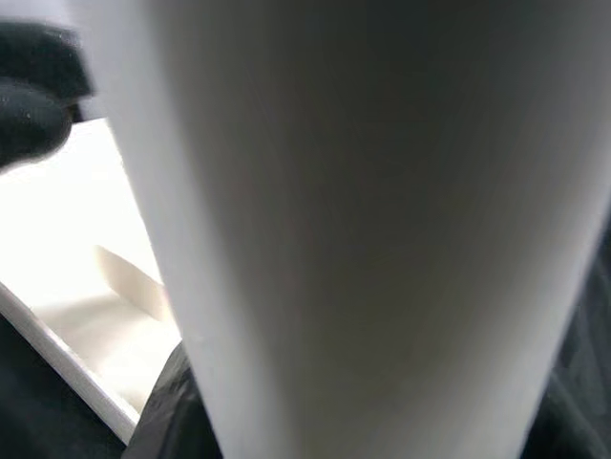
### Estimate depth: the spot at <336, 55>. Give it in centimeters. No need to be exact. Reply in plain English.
Maybe 4 cm.

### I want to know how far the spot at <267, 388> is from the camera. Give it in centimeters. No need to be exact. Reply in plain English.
Roughly 6 cm from the viewpoint.

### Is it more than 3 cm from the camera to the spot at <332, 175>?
yes

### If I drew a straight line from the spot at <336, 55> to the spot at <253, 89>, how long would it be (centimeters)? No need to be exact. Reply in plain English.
I get 1 cm.

